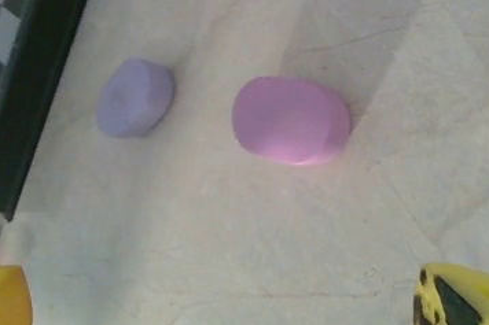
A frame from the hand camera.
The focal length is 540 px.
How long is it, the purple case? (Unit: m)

0.059

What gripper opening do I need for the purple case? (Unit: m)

0.041

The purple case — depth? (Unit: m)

0.253

